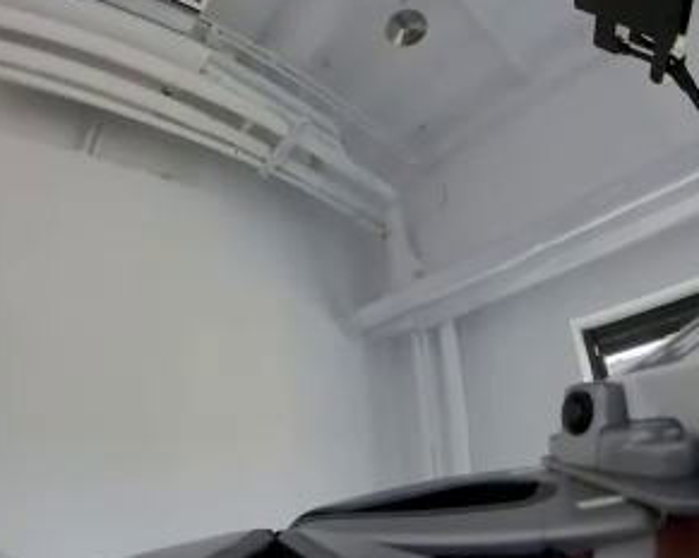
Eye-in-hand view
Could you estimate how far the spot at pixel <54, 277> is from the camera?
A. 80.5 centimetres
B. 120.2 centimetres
B. 120.2 centimetres

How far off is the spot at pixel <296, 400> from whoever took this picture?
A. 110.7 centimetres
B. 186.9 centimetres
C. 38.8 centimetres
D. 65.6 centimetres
B. 186.9 centimetres

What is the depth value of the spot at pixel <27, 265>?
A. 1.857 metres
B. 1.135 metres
B. 1.135 metres

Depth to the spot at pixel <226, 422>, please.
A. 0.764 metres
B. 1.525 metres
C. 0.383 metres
B. 1.525 metres

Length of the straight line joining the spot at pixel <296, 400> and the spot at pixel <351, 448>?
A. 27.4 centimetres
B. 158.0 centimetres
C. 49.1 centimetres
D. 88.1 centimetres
C. 49.1 centimetres

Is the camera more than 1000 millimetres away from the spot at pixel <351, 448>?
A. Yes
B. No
A. Yes

